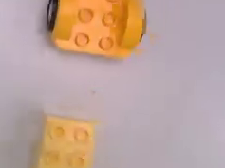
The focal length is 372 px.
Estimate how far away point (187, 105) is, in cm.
27.2
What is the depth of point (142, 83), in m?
0.27
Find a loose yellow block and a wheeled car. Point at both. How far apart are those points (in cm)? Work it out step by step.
Loose yellow block: pixel (67, 152), depth ≈ 23.1 cm
Wheeled car: pixel (98, 3), depth ≈ 23.8 cm
Gap across the image ≈ 9.6 cm
Depth gap = 23.8 - 23.1 = 0.7 cm
Distance = sqrt(gap across the image^2 + depth gap^2) = sqrt(9.6^2 + 0.7^2) = 9.6 cm
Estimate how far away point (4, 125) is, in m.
0.24
